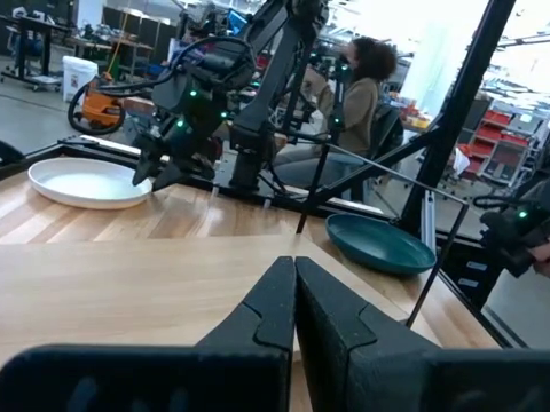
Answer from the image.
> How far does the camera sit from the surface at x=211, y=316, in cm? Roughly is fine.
32 cm.
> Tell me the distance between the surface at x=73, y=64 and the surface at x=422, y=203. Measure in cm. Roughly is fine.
495 cm.
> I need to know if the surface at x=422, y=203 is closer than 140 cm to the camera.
Yep.
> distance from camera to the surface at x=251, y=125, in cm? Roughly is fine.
71 cm.
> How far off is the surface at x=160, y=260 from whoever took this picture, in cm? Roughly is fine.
38 cm.
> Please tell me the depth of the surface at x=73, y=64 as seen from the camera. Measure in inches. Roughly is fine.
176 in.
